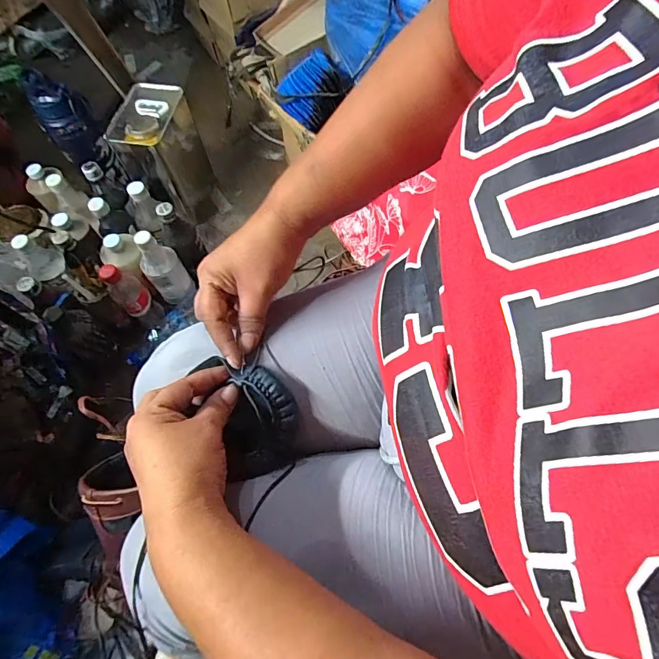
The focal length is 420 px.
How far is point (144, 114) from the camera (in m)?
0.778
